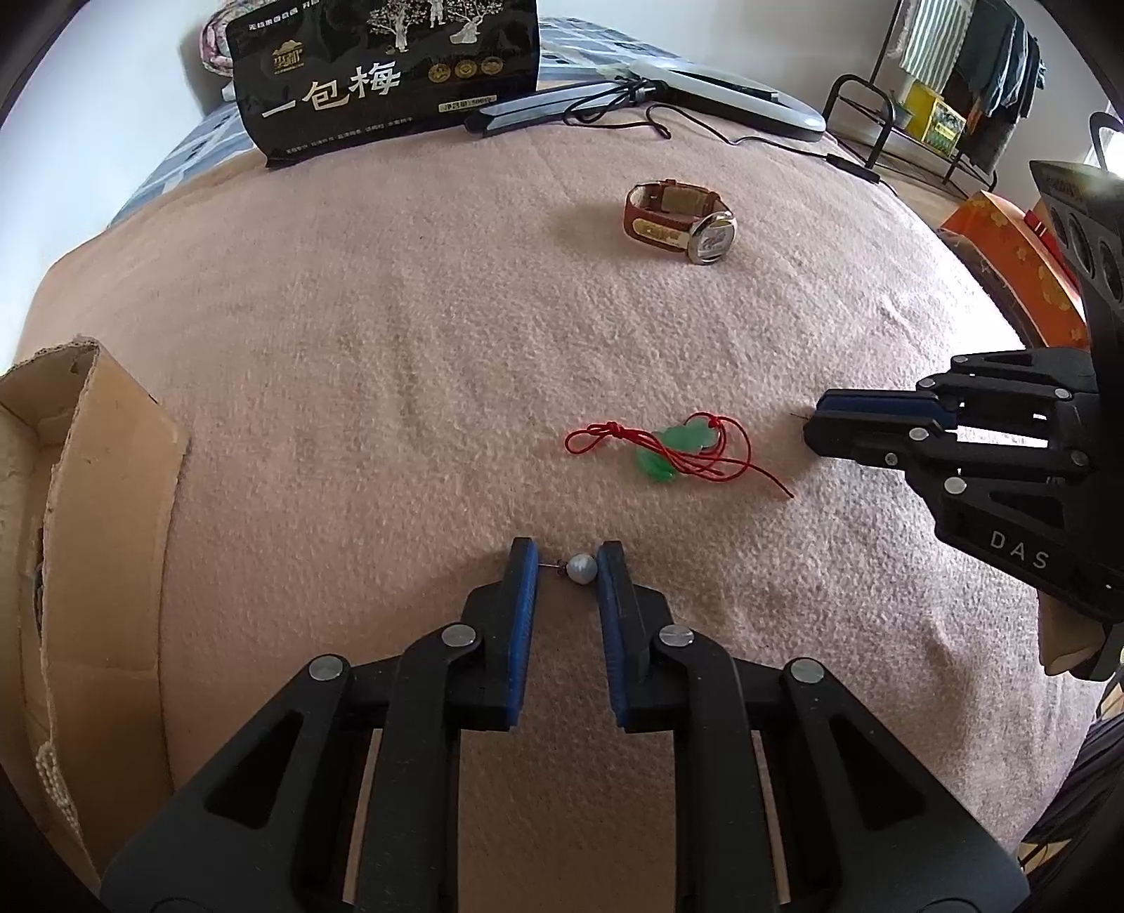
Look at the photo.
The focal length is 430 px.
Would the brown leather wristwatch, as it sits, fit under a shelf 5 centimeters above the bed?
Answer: yes
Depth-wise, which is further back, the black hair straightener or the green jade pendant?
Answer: the black hair straightener
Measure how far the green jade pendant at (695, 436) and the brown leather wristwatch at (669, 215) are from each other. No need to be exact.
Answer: 15 centimeters
